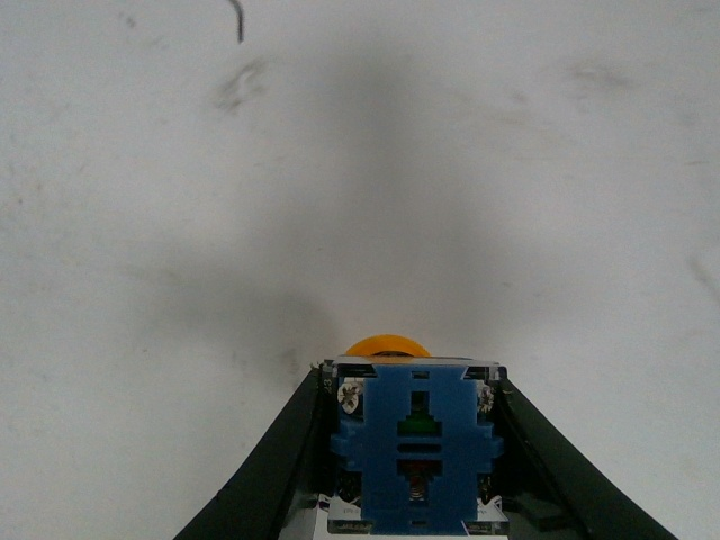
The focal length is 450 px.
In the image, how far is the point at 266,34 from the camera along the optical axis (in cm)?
21.2

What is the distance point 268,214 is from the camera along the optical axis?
0.20m

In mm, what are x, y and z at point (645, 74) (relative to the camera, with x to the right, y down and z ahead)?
(140, -99, 218)

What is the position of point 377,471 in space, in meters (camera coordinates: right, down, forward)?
(0.003, 0.034, 0.078)

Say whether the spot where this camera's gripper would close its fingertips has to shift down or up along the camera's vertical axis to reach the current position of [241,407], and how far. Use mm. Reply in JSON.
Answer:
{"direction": "down", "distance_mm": 31}

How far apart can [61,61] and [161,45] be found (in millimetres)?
45

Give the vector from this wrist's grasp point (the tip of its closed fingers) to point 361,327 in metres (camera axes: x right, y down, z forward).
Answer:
(-0.008, 0.000, 0.085)

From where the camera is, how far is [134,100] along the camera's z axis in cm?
20.2

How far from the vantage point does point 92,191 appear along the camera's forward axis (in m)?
0.19

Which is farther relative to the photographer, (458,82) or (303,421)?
(458,82)

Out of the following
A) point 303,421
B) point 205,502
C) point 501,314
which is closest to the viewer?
point 303,421

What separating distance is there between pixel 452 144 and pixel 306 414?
16.0cm

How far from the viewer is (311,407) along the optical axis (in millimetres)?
83

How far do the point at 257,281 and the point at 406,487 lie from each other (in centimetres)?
12.7

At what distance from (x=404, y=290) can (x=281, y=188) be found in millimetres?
70

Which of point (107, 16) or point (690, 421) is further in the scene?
point (107, 16)

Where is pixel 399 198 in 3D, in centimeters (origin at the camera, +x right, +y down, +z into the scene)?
(1.8, -3.5, 19.9)

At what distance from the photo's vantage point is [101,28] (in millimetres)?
208

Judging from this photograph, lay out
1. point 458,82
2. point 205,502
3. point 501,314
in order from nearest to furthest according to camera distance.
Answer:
point 205,502
point 501,314
point 458,82

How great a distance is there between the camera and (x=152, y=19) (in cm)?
21.1

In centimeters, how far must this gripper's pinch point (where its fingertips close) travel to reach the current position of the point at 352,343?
8.5

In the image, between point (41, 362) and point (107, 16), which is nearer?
point (41, 362)

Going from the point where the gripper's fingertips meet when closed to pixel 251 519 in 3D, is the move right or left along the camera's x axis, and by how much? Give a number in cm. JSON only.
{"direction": "left", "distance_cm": 2.3}

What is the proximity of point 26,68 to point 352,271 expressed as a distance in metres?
0.18

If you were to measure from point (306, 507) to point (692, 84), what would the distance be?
0.857 feet

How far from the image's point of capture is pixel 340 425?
0.267 feet

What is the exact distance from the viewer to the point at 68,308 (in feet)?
0.60
